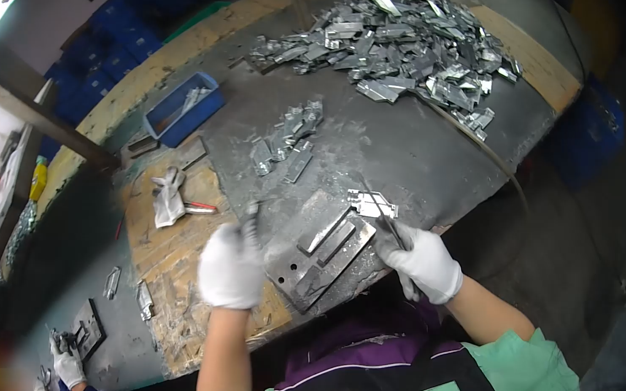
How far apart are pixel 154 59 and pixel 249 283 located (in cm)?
103.7

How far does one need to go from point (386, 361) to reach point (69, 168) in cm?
122.8

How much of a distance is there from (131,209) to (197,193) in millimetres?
223

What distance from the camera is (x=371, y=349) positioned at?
284mm

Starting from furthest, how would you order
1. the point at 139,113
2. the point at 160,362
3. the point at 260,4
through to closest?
the point at 260,4 → the point at 139,113 → the point at 160,362

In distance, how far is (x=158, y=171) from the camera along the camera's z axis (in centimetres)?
55.7

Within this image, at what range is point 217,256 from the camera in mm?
283

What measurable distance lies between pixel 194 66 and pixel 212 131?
33.6cm

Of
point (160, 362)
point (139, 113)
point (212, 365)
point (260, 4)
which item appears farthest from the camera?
point (260, 4)

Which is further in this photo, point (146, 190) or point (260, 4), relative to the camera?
point (260, 4)

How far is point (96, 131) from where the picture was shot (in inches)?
28.81

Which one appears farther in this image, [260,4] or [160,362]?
[260,4]

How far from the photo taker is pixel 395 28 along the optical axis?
1.574 ft

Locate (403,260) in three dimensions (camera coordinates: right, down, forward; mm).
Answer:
(107, 73, 283)

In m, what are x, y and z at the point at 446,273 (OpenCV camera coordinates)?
(0.161, 0.086, 0.269)

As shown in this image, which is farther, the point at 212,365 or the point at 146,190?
the point at 146,190

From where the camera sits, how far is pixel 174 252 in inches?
18.48

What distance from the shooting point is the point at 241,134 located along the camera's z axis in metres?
0.552

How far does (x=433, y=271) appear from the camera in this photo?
0.270 m

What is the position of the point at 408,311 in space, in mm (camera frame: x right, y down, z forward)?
(187, 213, 434)

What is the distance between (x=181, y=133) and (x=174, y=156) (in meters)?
0.059

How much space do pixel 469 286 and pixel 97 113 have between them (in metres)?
1.352

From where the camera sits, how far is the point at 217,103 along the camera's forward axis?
590 mm
